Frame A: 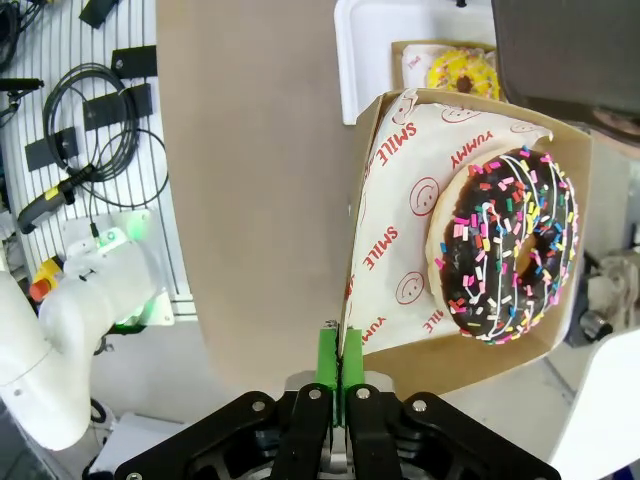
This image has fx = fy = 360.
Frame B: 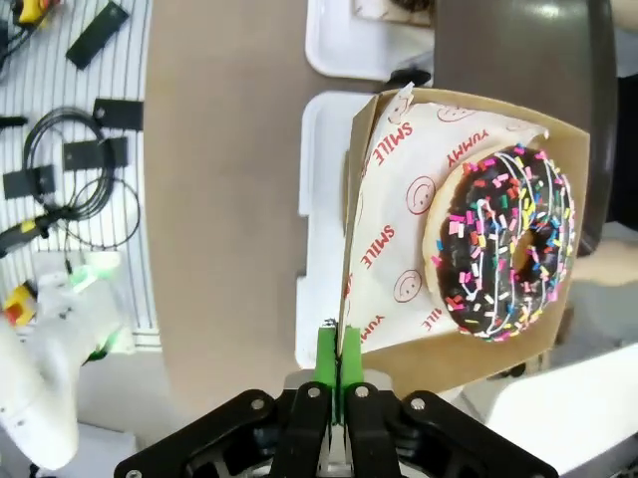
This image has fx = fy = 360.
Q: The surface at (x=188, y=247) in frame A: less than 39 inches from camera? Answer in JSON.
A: {"value": true}
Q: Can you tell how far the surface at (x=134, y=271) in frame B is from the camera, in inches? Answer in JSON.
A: {"value_in": 26.9}
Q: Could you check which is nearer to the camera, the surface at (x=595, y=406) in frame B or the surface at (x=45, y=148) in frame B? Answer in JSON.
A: {"value": "surface at (x=45, y=148) in frame B"}
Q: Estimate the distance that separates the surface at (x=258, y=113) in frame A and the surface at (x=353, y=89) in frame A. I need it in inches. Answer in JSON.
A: {"value_in": 4.9}
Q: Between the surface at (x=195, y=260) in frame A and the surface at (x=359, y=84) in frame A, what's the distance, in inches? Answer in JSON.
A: {"value_in": 12.9}
